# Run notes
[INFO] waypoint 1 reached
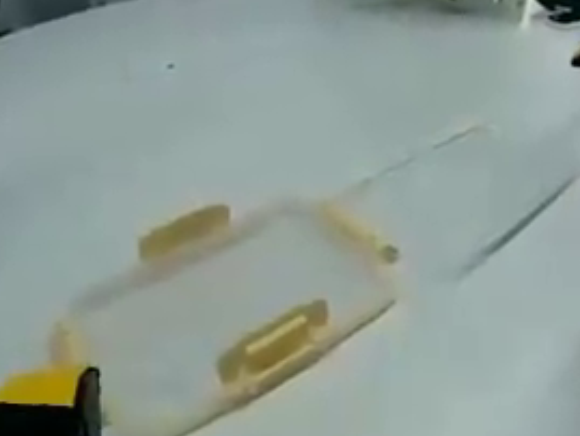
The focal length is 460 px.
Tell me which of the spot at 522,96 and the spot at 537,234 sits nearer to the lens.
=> the spot at 537,234
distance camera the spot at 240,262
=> ~11.0 inches
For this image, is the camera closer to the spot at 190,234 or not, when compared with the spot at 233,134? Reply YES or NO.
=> YES
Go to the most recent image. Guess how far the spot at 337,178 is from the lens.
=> ~13.6 inches
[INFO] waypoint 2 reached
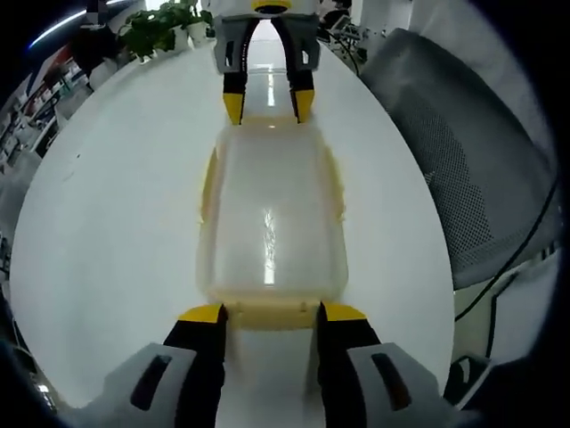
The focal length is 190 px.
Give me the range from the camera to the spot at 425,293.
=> ~4.8 inches
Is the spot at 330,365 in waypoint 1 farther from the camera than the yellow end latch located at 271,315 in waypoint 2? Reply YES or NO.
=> YES
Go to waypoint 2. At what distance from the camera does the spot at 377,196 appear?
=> ~6.3 inches
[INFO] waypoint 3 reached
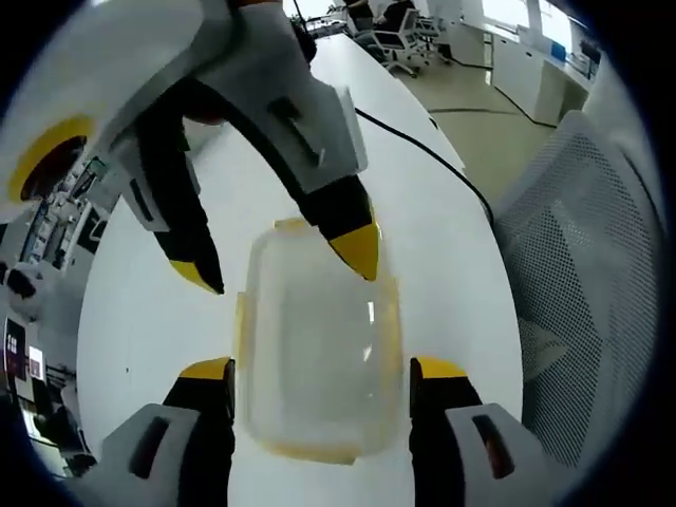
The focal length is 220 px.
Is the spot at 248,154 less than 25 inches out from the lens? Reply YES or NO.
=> YES
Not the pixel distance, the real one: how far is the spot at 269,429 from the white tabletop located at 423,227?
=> ~10.7 inches
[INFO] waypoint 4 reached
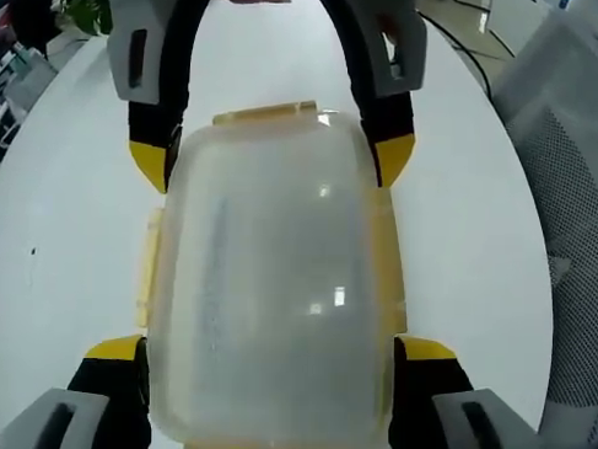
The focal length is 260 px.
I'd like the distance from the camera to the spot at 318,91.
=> ~9.5 inches
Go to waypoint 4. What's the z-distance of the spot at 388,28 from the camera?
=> ~2.6 inches
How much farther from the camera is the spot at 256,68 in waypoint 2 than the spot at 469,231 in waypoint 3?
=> 3.2 inches
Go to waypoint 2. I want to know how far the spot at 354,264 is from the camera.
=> ~5.3 inches
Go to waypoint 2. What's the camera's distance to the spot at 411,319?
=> ~4.4 inches
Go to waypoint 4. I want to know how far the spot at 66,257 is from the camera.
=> ~8.5 inches
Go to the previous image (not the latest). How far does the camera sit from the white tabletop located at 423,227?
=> ~8.9 inches
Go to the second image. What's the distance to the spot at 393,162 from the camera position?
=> ~7.1 inches
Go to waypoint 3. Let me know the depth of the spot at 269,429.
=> ~6.9 inches
